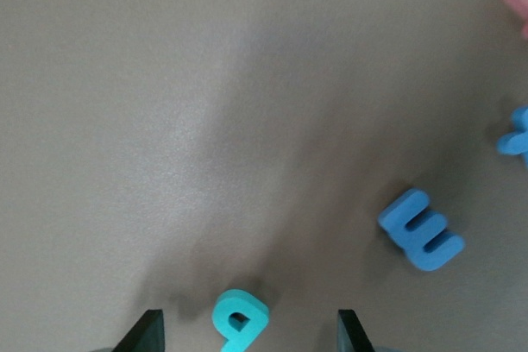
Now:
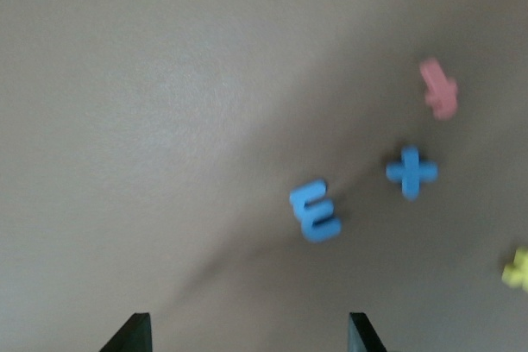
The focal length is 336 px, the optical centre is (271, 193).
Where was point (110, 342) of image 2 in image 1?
on the gripper
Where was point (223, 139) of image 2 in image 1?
[272, 174]
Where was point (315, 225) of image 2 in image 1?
[426, 248]
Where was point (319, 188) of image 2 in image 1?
[419, 198]
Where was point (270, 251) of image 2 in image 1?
[375, 298]
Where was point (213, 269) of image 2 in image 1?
[307, 344]
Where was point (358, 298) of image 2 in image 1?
[510, 326]
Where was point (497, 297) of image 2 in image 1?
out of view
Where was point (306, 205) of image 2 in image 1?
[408, 225]
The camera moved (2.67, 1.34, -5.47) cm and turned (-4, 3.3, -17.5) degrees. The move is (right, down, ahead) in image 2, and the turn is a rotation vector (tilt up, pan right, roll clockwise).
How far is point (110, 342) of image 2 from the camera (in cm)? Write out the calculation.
Match in image 1: it moves with the camera, so can't triangulate
Depth ≈ 12.2 cm
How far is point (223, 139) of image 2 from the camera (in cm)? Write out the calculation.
Match in image 1: (272, 174)
Lens distortion: small
With the camera's turn undone = (272, 174) rotated by (4, -3.3, 17.5) degrees = (262, 149)
Parallax in x = 262 - 223 = 39 px
Pixels from centre = 262 - 271 = -9 px
Depth = (focal length · move right - pixels from centre · move ahead) / parallax = (336 · 2.67 - (-9) · (-5.47)) / 39 = (897.12 - 49.23) / 39 = 847.89 / 39 = 21.7 cm
